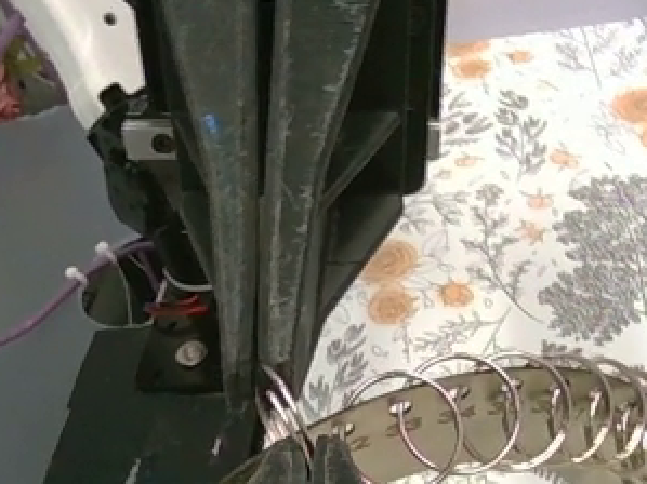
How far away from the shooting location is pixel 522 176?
574mm

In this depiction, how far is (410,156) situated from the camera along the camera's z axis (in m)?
0.207

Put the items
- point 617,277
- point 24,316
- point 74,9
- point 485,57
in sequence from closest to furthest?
point 74,9, point 617,277, point 24,316, point 485,57

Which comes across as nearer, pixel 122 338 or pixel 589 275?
pixel 589 275

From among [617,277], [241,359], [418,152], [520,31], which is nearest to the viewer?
[241,359]

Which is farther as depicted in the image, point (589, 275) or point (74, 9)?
point (589, 275)

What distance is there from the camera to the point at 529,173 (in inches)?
22.58

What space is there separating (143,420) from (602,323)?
264mm

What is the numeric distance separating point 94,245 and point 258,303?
502 millimetres

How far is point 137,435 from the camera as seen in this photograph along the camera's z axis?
0.477 m

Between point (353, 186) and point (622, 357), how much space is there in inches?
11.59

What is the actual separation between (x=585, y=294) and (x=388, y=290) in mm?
115

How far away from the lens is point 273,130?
0.158 m

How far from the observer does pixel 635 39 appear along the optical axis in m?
0.666

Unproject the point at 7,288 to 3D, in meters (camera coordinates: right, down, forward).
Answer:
(-0.229, 0.034, 0.613)

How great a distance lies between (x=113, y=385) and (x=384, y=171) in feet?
1.168

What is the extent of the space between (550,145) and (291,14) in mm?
459

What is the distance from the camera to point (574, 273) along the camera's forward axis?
1.627ft

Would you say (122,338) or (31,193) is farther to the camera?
(31,193)

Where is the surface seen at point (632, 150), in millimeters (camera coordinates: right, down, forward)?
(202, -59, 567)

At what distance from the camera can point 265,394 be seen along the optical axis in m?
0.148

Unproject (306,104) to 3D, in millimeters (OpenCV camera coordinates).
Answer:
(-3, -24, 157)

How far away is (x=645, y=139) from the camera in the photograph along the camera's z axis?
0.573 meters
